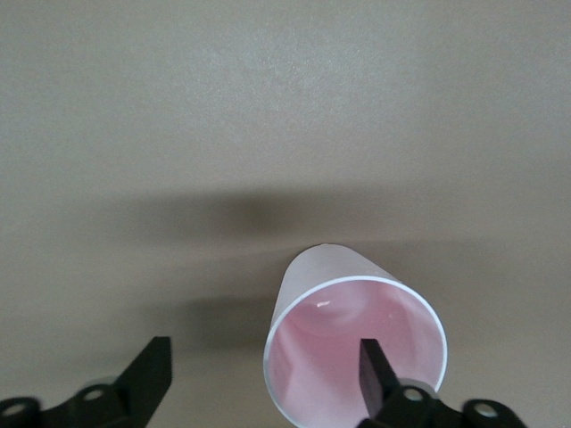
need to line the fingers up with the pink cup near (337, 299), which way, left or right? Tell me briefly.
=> Looks like right.
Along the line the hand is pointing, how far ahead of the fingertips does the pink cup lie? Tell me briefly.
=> I'd say 5.6 cm.
